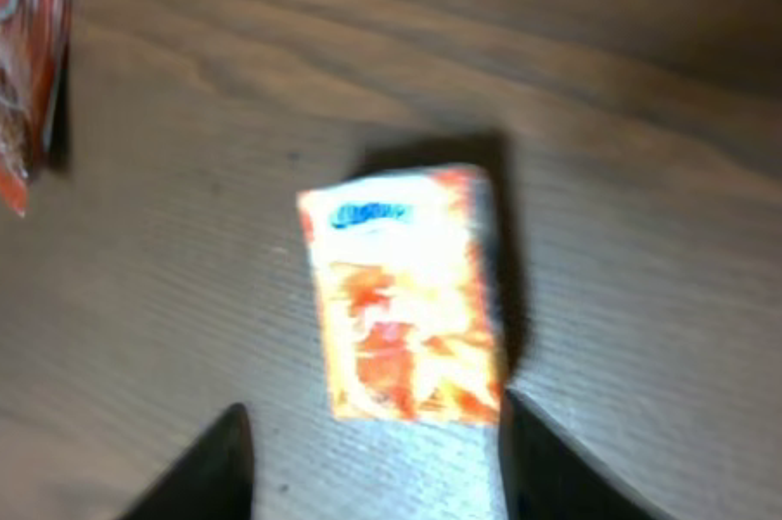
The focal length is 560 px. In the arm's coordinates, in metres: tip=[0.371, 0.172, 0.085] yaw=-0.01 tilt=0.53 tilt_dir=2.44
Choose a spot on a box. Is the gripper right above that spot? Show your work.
Box: at (405, 298)
Going straight down, the gripper lands at: (464, 340)
Error right in the picture ≈ -0.017 m
Error up in the picture ≈ 0.011 m
Picture right, in the arm's axes = (cos(yaw), sin(yaw)) = (cos(-0.01), sin(-0.01)) = (1.000, -0.010)
Picture up, in the arm's axes = (-sin(yaw), cos(yaw)) = (0.010, 1.000)
Move = error right · picture right + error up · picture up = -0.017 · (1.000, -0.010) + 0.011 · (0.010, 1.000) = (-0.017, 0.011) m
Goal = tip + move = (0.371, 0.172) + (-0.017, 0.011) = (0.354, 0.183) m
Length of the move = √((-0.017)² + 0.011²) = 0.02025 m
Lined up (within 0.02 m)? 0.02025 ≥ 0.02, so no
